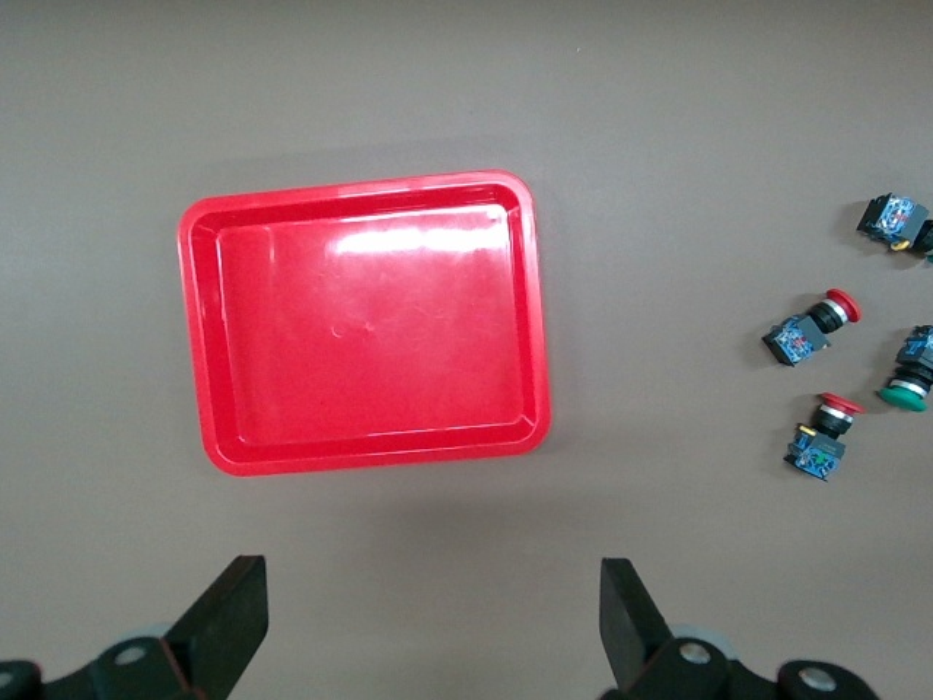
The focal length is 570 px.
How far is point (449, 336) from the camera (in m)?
0.548
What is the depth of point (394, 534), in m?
0.568
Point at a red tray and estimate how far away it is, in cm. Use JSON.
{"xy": [366, 325], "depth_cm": 54.9}
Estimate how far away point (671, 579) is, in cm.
56.6
